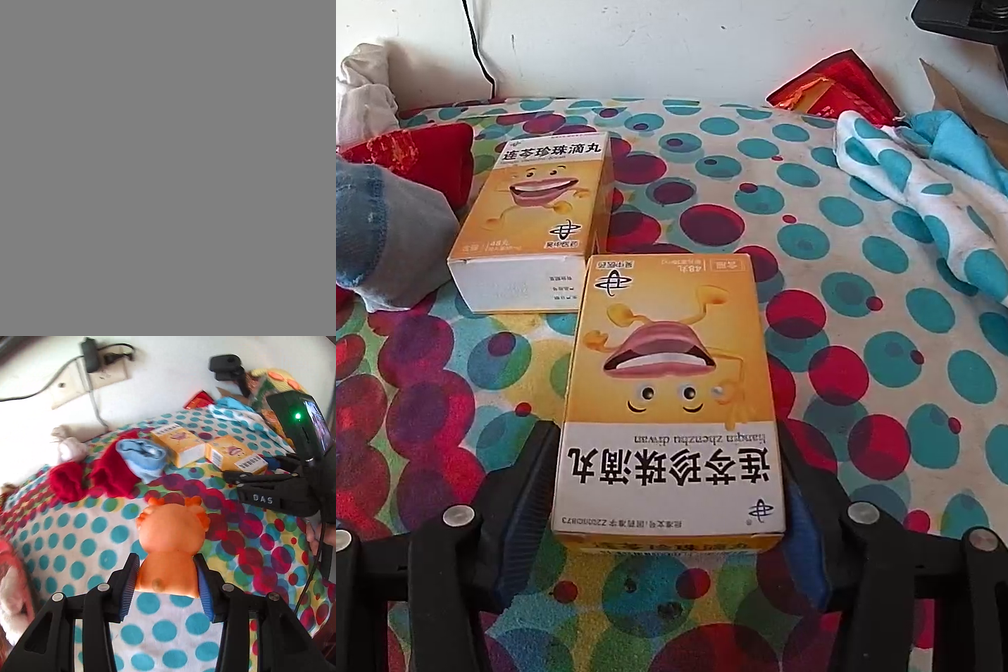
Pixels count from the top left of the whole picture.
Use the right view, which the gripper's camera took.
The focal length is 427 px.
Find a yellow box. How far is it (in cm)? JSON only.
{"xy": [670, 400], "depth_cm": 9.9}
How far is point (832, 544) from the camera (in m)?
0.065
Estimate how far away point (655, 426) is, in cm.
9.5
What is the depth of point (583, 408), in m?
0.098
